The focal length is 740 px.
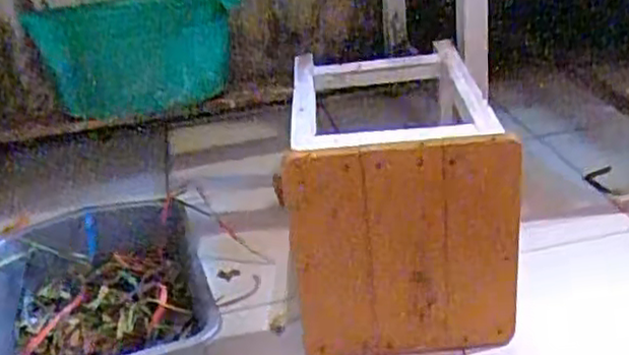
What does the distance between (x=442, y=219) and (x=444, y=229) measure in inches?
0.63

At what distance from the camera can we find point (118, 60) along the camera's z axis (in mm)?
1624

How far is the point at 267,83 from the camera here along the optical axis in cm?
149.6

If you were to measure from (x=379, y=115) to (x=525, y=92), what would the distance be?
32.4 cm

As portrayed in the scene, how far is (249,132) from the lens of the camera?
1.629 metres

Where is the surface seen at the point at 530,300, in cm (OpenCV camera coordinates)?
(33.9, 19.3, 114.7)

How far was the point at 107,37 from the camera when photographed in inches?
63.88

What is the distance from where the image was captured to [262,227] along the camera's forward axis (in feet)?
4.183

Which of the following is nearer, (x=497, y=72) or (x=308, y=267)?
(x=308, y=267)

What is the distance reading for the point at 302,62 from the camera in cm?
116.1

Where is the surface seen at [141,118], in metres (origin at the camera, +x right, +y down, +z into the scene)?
(-0.381, -0.130, 1.631)

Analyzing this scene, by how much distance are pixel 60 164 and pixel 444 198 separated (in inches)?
42.90

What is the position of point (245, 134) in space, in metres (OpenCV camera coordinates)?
(-0.153, -0.095, 1.636)

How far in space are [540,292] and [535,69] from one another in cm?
44.2

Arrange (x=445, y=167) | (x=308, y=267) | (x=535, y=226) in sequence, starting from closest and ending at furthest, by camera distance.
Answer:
(x=445, y=167), (x=308, y=267), (x=535, y=226)

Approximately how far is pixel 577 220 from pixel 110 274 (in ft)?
2.467

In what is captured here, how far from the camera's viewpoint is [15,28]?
5.399 feet

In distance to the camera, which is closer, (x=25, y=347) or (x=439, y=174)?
(x=439, y=174)

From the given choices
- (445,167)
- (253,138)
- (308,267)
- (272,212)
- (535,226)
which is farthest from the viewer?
(253,138)

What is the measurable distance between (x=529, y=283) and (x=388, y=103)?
37.9cm

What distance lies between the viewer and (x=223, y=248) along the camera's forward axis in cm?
122.8

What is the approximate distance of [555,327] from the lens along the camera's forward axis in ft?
3.800

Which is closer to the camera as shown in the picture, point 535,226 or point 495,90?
point 535,226
